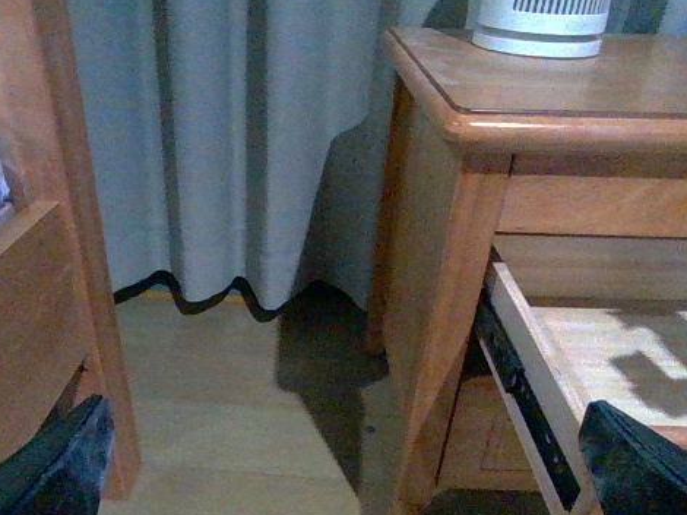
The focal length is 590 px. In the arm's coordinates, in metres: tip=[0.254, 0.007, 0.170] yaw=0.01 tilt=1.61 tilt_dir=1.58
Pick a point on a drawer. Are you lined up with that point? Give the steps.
Drawer: at (668, 359)
Where the gripper would land if lowered vertically: below the image
Offset right in the image ~ 0.280 m
Offset up in the image ~ 0.277 m
Image right, in the arm's axes = (cos(yaw), sin(yaw)) = (cos(0.01), sin(0.01)) = (1.000, 0.010)
Image up, in the arm's axes = (-sin(yaw), cos(yaw)) = (-0.010, 1.000)
Move = offset right * image right + offset up * image up = 0.280 * (1.000, 0.010) + 0.277 * (-0.010, 1.000) = (0.277, 0.280) m
Goal = tip + move = (0.254, 0.007) + (0.277, 0.280) = (0.531, 0.287) m
Distance to move = sqrt(0.277**2 + 0.280**2) = 0.394 m
Lined up (within 0.02 m)? 0.394 >= 0.02, so no
